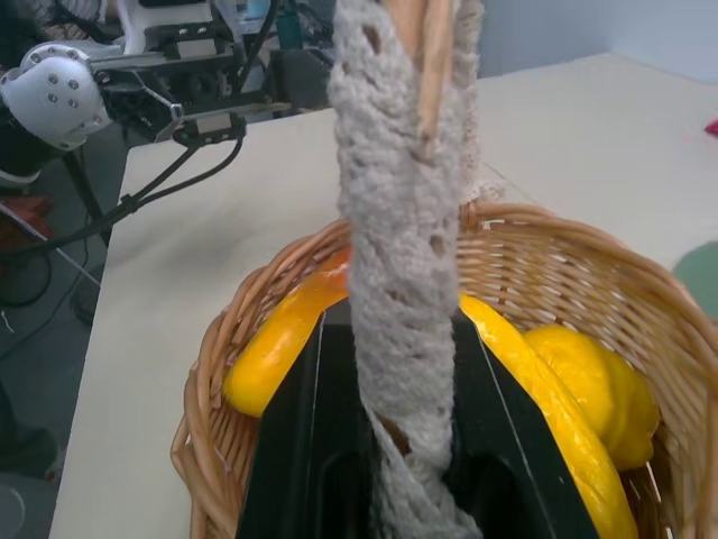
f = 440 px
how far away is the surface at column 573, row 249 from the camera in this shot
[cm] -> 21.7 cm from the camera.
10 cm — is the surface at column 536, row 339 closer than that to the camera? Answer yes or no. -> no
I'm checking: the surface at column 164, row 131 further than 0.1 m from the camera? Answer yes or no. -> yes
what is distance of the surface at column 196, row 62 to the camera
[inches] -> The depth is 9.2 in.
